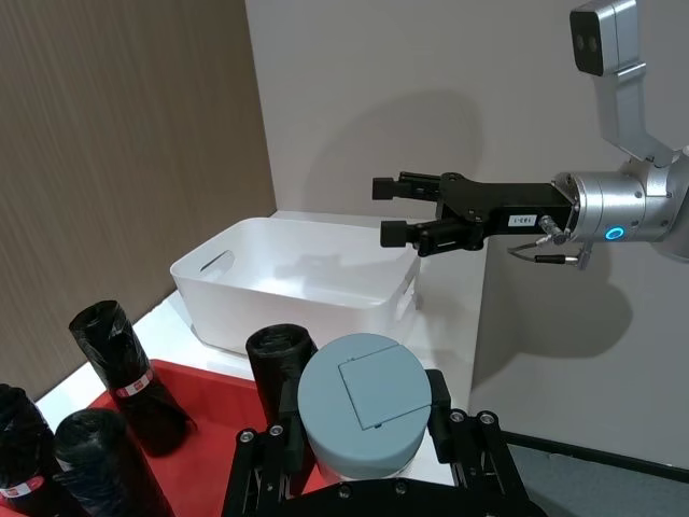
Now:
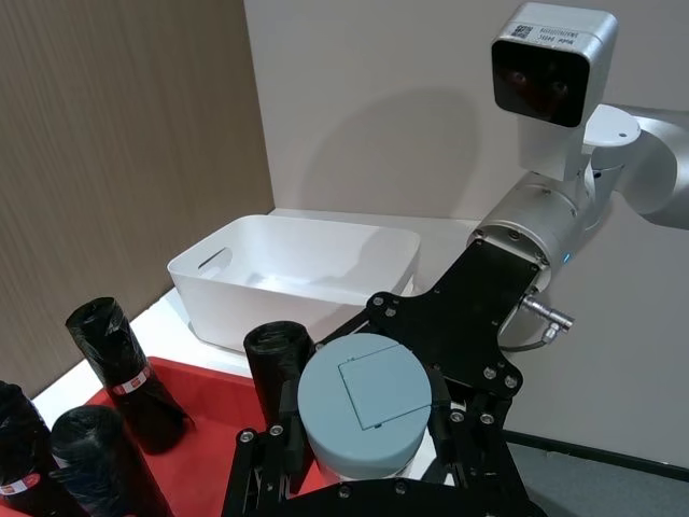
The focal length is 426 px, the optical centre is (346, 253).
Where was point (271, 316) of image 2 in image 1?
[274, 319]
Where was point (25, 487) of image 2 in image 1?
[29, 490]
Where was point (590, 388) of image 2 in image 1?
[593, 390]
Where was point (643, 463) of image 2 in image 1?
[646, 465]
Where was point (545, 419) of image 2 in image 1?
[547, 421]
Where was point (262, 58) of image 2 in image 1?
[264, 61]
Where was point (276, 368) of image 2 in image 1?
[278, 371]
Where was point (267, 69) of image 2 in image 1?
[269, 72]
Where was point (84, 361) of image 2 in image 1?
[87, 364]
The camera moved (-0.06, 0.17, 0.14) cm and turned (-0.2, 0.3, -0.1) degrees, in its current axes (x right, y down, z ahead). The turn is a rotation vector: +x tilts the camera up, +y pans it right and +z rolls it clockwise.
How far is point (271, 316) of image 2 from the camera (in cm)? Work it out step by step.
Same point in image 1: (274, 319)
Lens distortion: small
Without the rotation = (274, 319) rotated by (0.2, -0.3, 0.1) degrees = (272, 317)
Parallax in x = 272 - 271 = 1 px, too small to triangulate
Depth ≈ 49.7 cm
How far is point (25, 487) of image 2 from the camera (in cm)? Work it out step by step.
Same point in image 1: (29, 490)
Lens distortion: small
Without the rotation = (29, 490) rotated by (0.2, -0.3, 0.1) degrees = (26, 488)
Parallax in x = 26 - 25 = 1 px, too small to triangulate
Depth ≈ 30.0 cm
